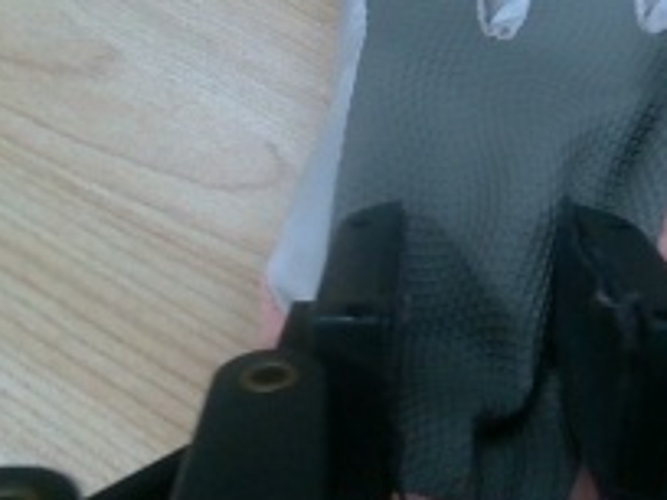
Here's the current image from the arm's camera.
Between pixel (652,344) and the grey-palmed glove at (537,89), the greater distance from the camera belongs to the grey-palmed glove at (537,89).
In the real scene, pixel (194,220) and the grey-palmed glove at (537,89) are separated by 7.0 cm, point to point.
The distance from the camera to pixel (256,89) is 14.4 cm.
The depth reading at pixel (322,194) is 9.4 cm.
